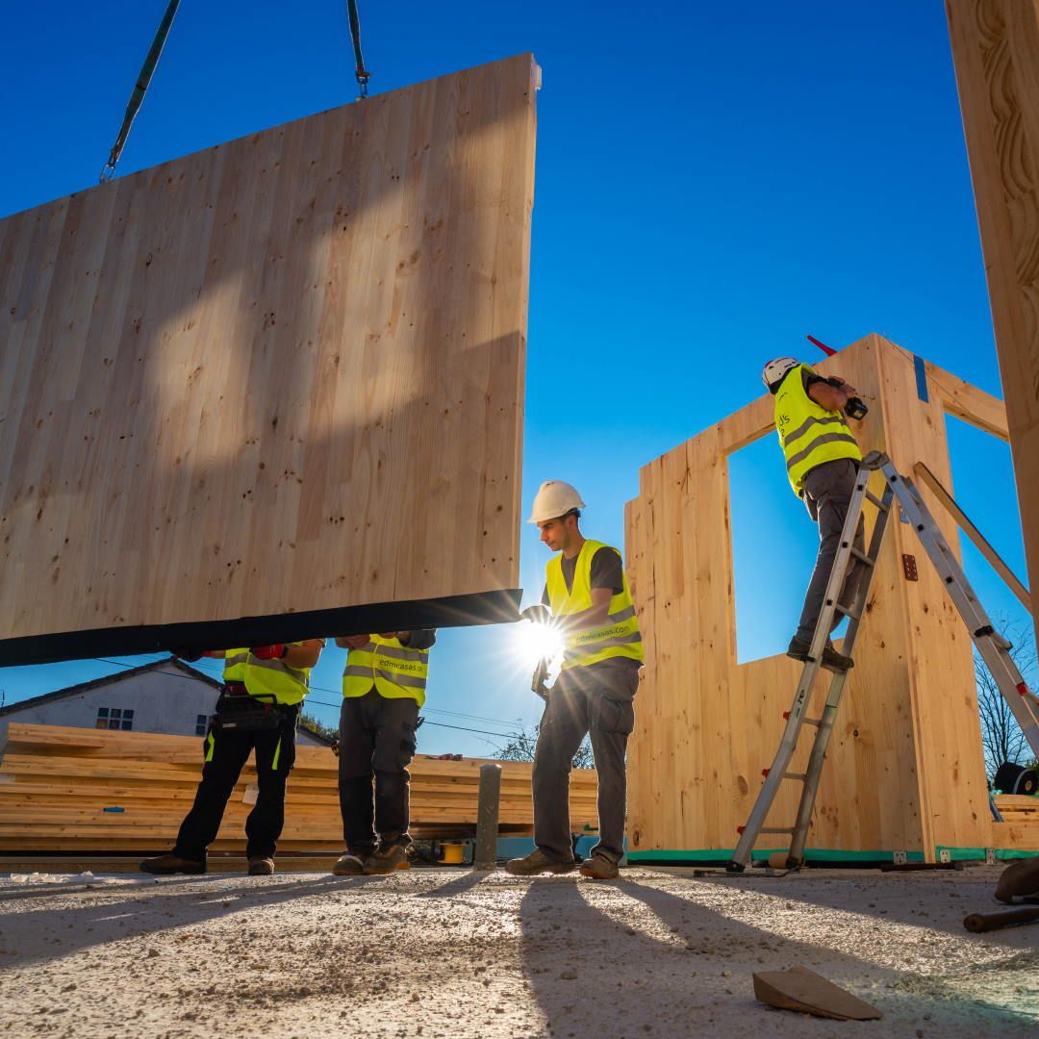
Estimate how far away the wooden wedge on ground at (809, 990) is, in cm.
145.3
